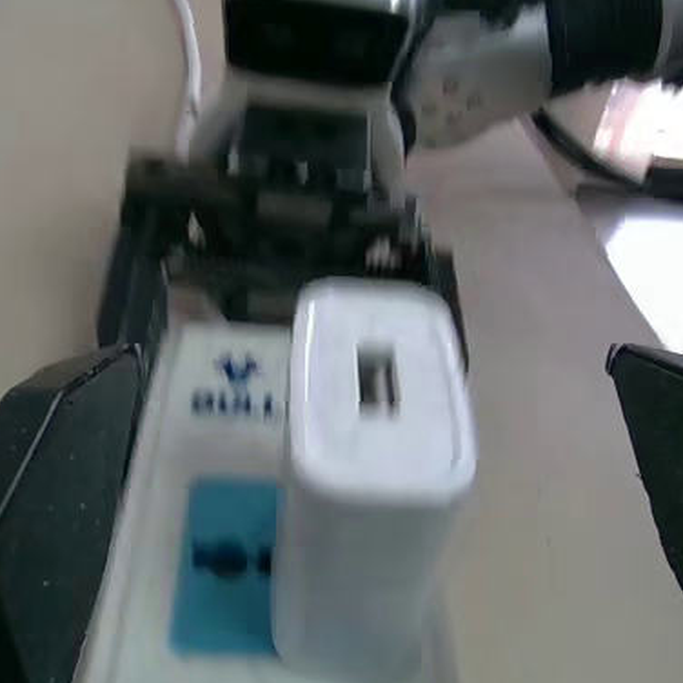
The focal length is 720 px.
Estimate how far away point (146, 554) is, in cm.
14.1
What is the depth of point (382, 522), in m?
0.102
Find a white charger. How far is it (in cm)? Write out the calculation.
Position in the image: (380, 467)
Edge pixels: (286, 473), (469, 488)
Apparent span = √((469 - 286)² + (488 - 473)²) = 184 px
True span ≈ 2.6 cm
Distance from the camera = focal length · true span / apparent span = 720 · 2.6 / 184 = 10.2 cm
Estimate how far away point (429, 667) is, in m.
0.133
